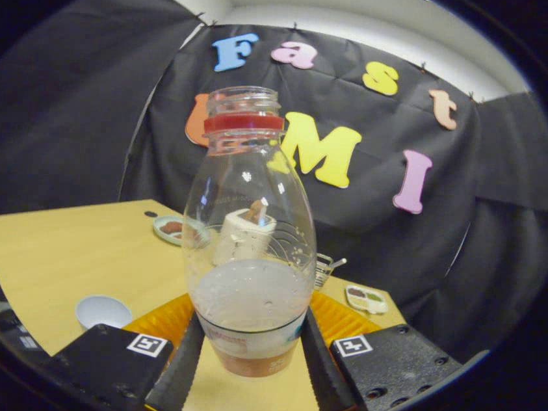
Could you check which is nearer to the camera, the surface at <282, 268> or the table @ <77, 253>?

surface at <282, 268>

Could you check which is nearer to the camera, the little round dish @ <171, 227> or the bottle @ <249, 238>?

bottle

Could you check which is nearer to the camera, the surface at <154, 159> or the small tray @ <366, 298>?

small tray @ <366, 298>

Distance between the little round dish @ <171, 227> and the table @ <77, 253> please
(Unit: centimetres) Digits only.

37.9

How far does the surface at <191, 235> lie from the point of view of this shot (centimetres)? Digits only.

8.6

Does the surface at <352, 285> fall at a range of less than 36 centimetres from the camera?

No

